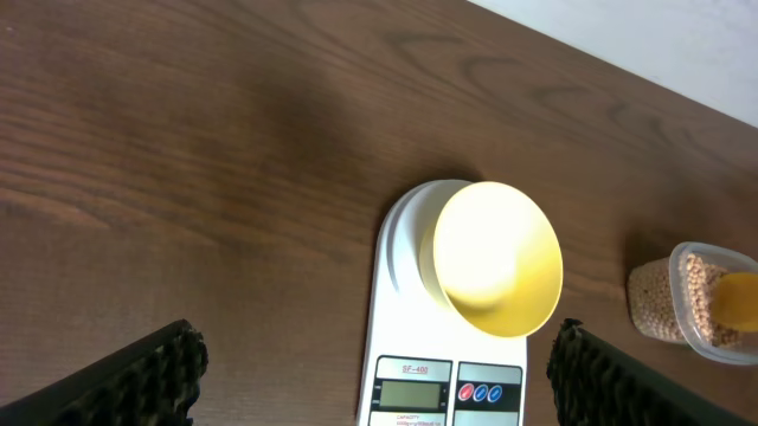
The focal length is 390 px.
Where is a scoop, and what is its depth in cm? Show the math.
Location: (736, 294)
Edge pixels: (734, 273), (734, 329)
Apparent size = 329 - 273 = 56 px
True size ≈ 5.7 cm
Depth = focal length × true size / apparent size = 390 × 5.7 / 56 = 39.7 cm
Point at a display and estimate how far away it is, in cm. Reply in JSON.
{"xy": [404, 394], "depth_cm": 29.8}
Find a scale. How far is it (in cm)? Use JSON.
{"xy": [443, 370], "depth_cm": 31.3}
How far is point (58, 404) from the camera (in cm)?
5.8
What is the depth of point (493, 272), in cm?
33.6
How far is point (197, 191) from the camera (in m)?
0.296
